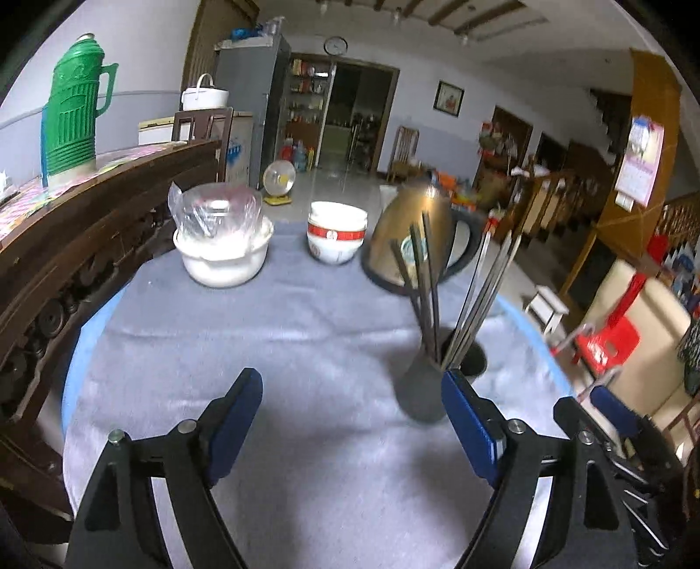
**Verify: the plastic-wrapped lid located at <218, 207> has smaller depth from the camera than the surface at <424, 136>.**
yep

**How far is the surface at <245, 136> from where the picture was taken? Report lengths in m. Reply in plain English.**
Seen from the camera, the surface at <245, 136> lies at a depth of 1.882 m.

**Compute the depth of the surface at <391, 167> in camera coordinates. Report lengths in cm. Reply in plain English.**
The depth of the surface at <391, 167> is 413.4 cm.

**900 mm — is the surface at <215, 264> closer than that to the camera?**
yep

